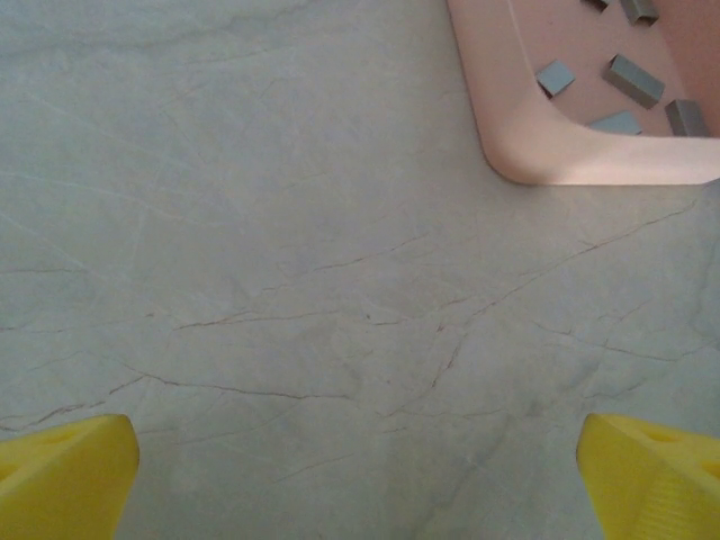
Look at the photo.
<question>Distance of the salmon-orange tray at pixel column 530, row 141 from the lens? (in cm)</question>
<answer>The salmon-orange tray at pixel column 530, row 141 sits about 14.8 cm away.</answer>
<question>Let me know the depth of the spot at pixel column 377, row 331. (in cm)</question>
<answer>It's about 14.3 cm away.</answer>
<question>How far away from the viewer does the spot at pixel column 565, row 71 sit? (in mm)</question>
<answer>189 mm.</answer>
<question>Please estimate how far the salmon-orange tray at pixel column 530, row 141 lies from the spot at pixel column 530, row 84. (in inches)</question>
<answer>Approximately 0.8 in.</answer>
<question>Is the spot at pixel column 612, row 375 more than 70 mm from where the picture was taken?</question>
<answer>Yes</answer>
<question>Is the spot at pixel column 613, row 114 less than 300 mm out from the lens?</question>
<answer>Yes</answer>
